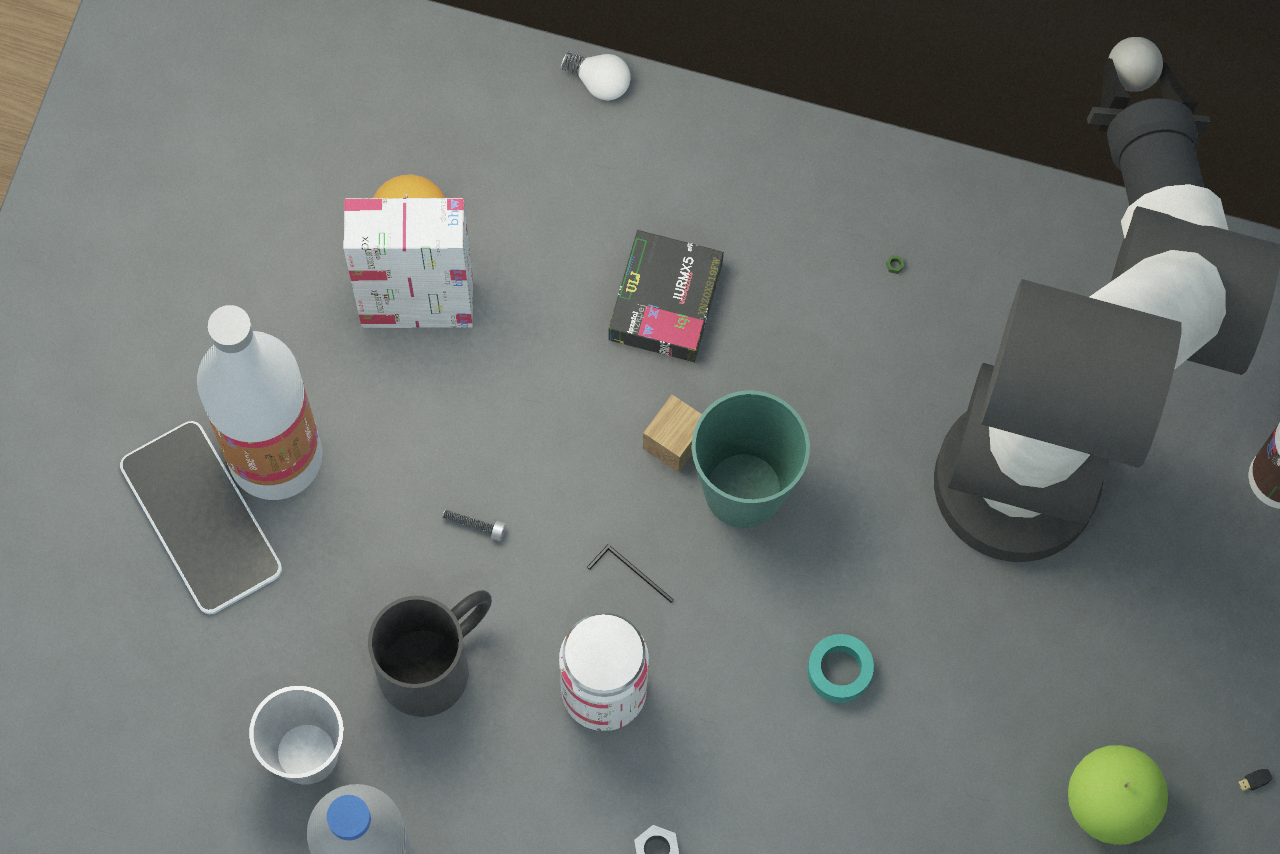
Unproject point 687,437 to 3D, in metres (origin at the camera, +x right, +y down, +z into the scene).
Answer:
(0.038, 0.008, 2.282)

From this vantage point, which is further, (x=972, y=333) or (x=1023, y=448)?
(x=972, y=333)

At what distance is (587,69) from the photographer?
2393mm

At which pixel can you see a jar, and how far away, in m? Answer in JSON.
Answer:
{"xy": [603, 671], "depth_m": 2.135}

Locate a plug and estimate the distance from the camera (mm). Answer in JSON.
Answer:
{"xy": [1255, 780], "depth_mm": 2238}

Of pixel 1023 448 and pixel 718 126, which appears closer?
pixel 1023 448

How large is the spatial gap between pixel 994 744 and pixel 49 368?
2.677 ft

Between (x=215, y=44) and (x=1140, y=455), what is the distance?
938 mm

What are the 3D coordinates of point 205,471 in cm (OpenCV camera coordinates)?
(-34.7, 3.6, 230.3)

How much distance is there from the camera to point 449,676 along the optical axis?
7.115 feet

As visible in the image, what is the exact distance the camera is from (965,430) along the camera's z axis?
2182mm

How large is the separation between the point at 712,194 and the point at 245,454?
1.522 ft

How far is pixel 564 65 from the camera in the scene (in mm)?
2405

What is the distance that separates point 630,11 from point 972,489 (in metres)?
0.667

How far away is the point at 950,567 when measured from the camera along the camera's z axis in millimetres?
2294

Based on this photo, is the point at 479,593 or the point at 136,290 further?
the point at 136,290

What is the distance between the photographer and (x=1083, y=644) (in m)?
2.276

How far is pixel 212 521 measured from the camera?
2290mm

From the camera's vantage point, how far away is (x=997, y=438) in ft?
6.940
